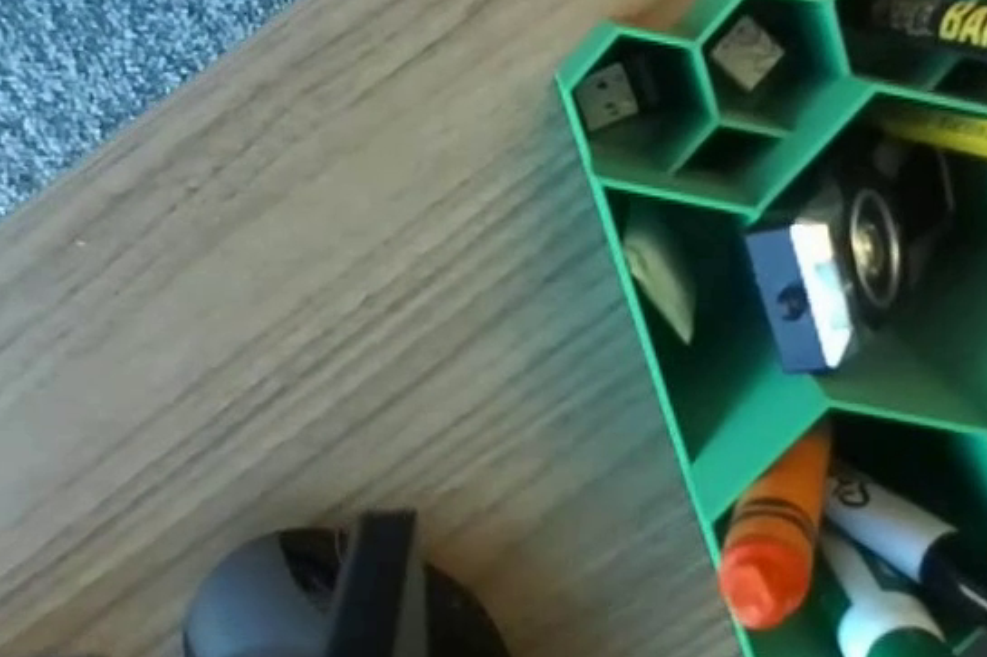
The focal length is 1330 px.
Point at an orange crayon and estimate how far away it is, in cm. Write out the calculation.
Location: (779, 511)
Endpoints: (730, 517), (819, 530)
Apparent size = √((819 - 730)² + (530 - 517)²) = 90 px
Physical size ≈ 1.4 cm
Depth = focal length · physical size / apparent size = 1330 · 1.4 / 90 = 20.7 cm
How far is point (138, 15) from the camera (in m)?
0.977
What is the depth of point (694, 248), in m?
0.253
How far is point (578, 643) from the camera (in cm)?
32.8
